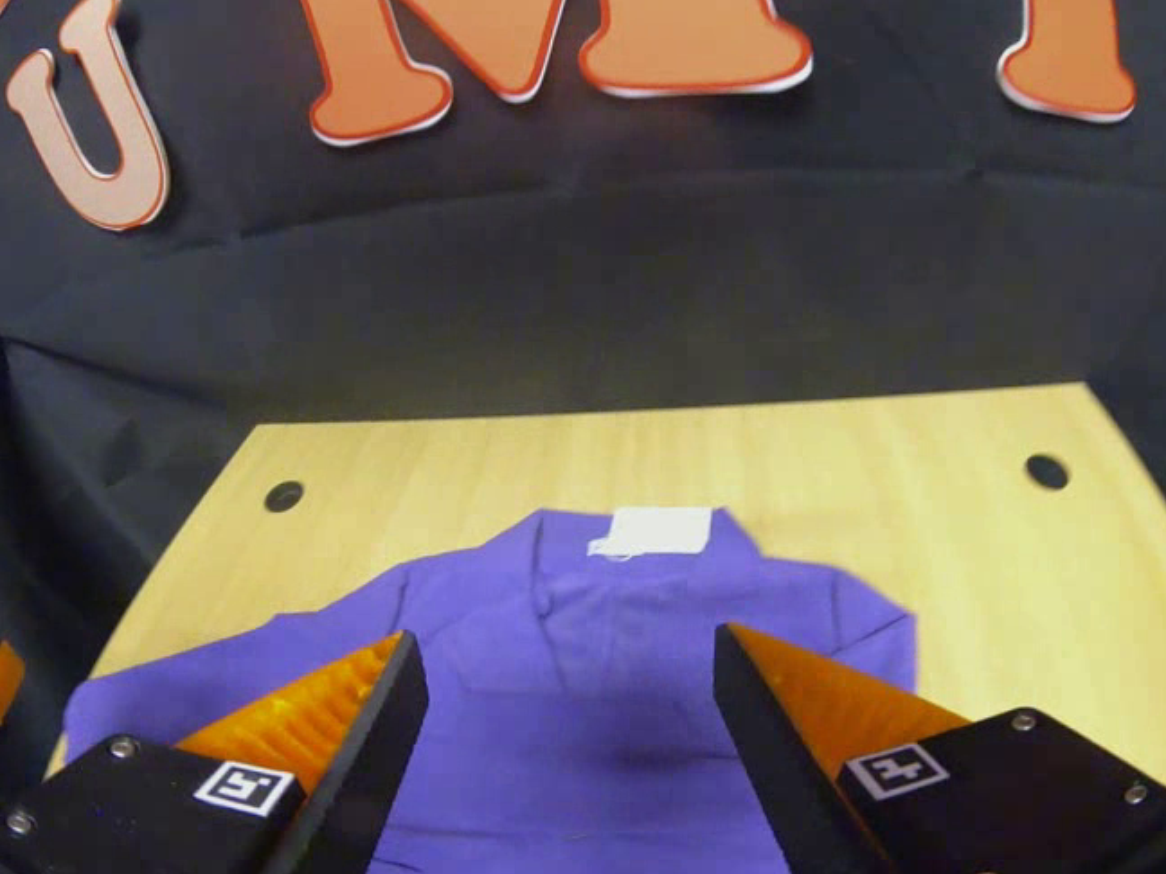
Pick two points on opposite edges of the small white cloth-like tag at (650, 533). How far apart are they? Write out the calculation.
True size ≈ 8.6 cm
Opposite edges: (609, 533), (708, 533)
Apparent size = 708 - 609 = 99 px
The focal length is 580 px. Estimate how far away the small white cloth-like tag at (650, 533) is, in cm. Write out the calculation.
Distance = focal length × true size / apparent size = 580 × 8.6 / 99 = 50.4 cm
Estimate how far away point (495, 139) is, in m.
0.38
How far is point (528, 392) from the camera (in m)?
0.63
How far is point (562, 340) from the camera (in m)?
0.55
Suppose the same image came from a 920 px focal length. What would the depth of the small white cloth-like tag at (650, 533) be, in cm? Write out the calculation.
Distance = focal length × true size / apparent size = 920 × 8.6 / 99 = 79.9 cm
